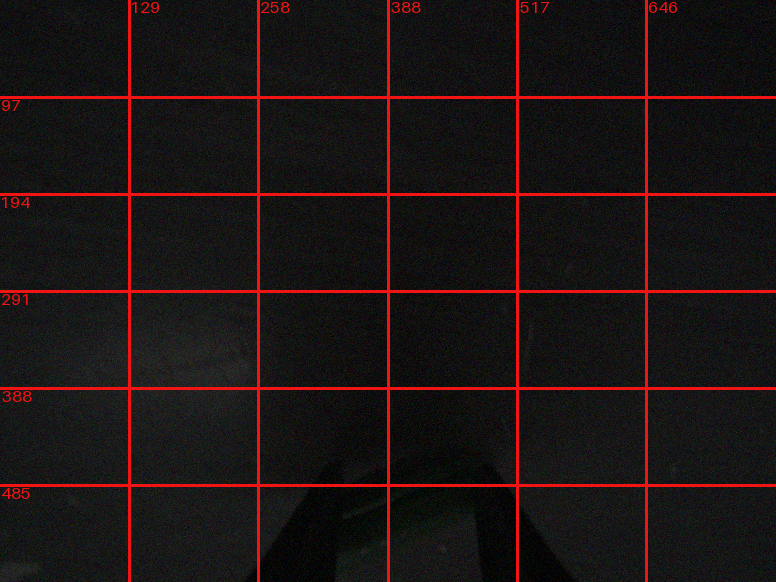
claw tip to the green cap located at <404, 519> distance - 16 millimeters.
